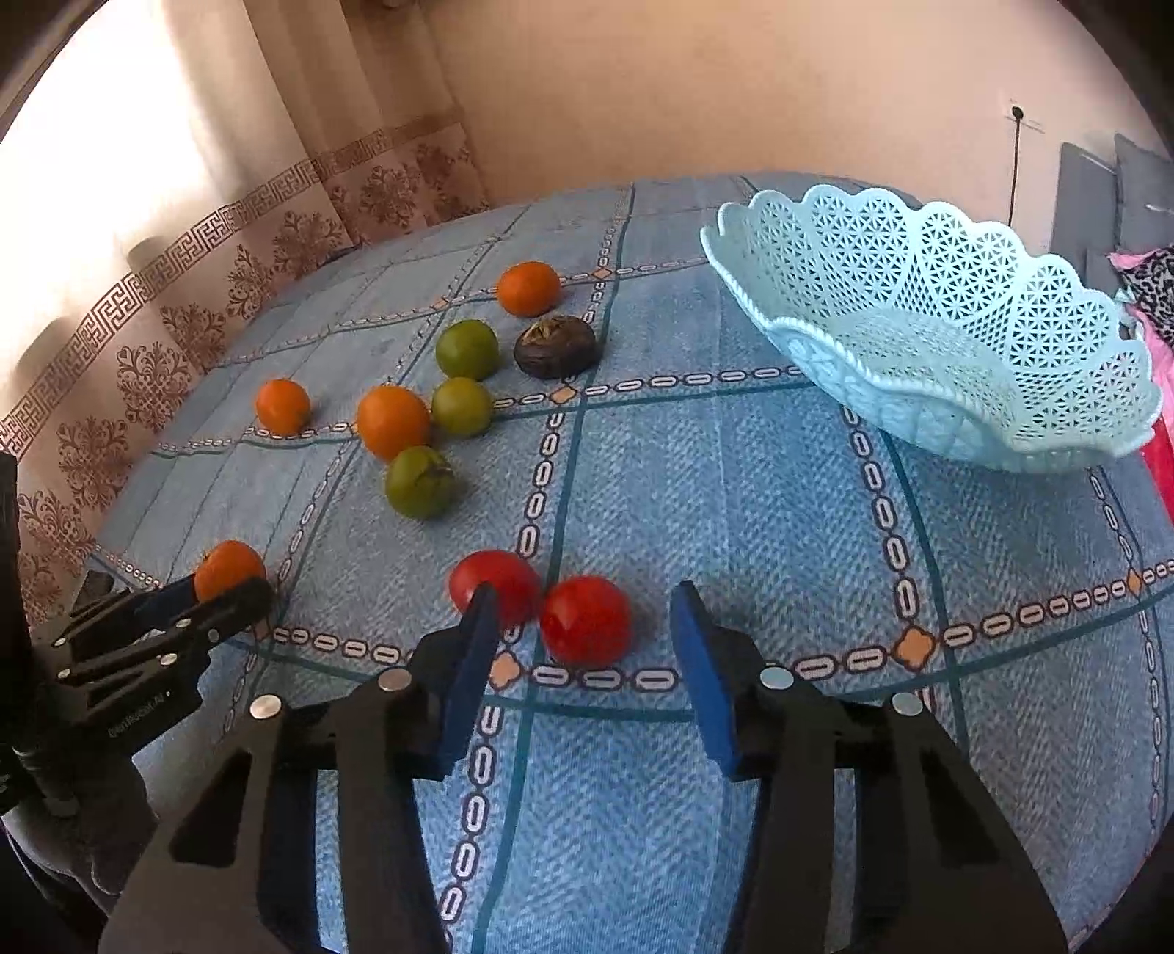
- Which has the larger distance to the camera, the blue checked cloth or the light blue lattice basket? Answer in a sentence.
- Comparing the light blue lattice basket and the blue checked cloth, the more distant object is the light blue lattice basket.
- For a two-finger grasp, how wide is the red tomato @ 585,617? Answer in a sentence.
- In reality, the red tomato @ 585,617 is 26 millimetres wide.
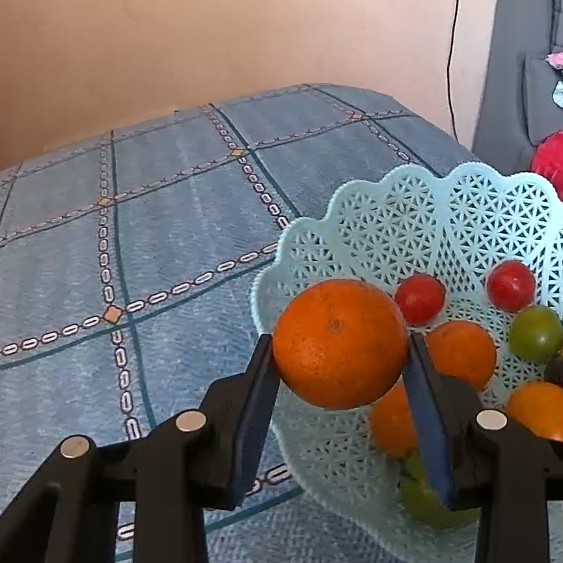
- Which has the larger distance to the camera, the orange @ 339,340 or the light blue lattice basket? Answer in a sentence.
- Comparing the light blue lattice basket and the orange @ 339,340, the more distant object is the light blue lattice basket.
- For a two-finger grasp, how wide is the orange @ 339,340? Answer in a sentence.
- In reality, the orange @ 339,340 is 38 millimetres wide.
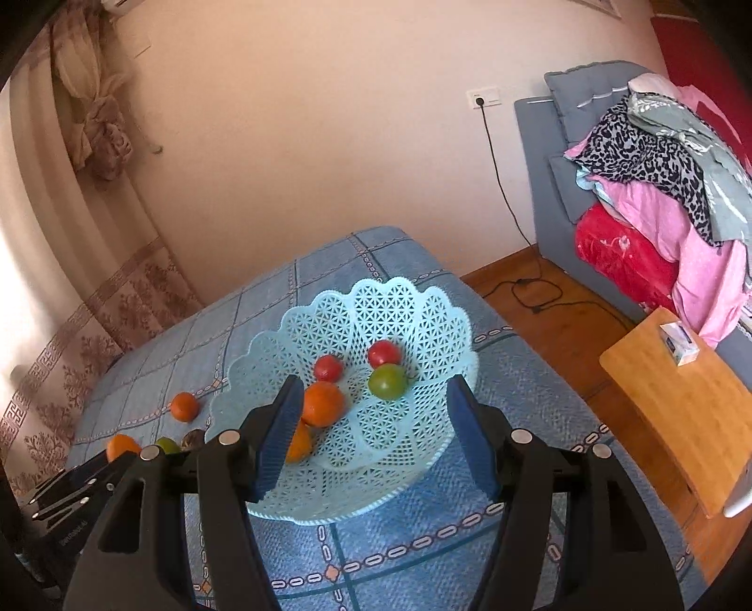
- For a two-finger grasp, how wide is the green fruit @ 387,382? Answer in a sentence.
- In reality, the green fruit @ 387,382 is 29 millimetres wide.
